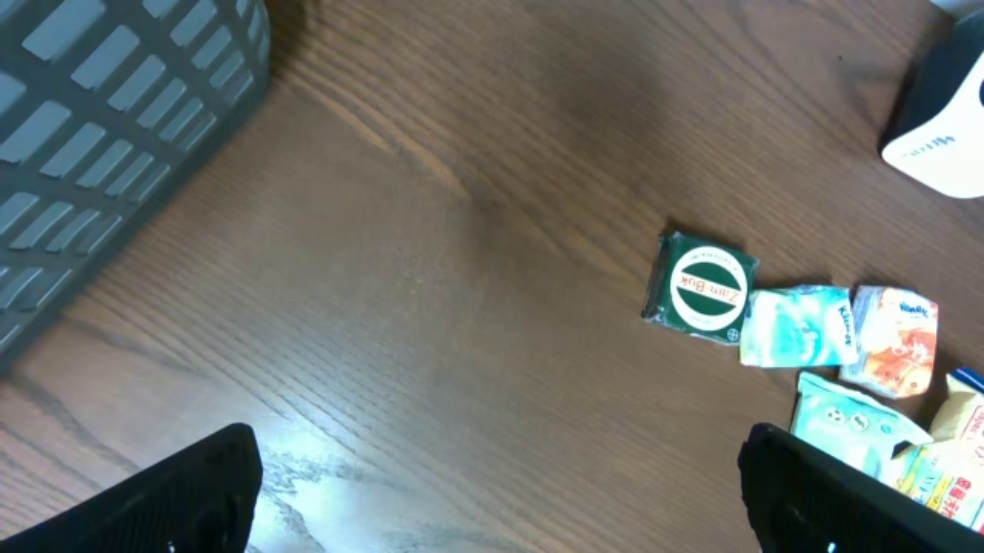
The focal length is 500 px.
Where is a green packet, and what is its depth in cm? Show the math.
Position in the image: (701, 278)
Endpoints: (653, 274), (746, 301)
Size in pixels = √((746 − 653)² + (301 − 274)²) = 97 px
True size ≈ 6.4 cm
Depth = focal length × true size / size in pixels = 500 × 6.4 / 97 = 33.0 cm
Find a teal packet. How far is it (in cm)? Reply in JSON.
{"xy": [846, 423], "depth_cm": 34.3}
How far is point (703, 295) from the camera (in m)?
0.33
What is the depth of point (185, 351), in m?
0.30
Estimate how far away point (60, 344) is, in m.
0.29
